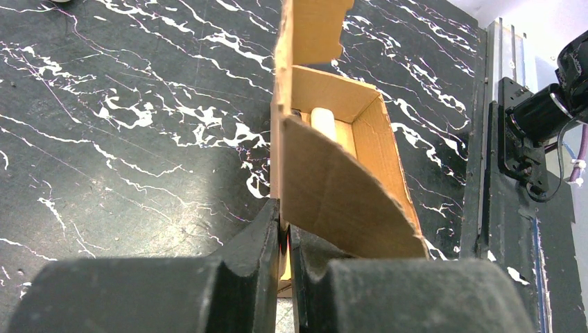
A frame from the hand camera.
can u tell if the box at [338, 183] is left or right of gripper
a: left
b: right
b
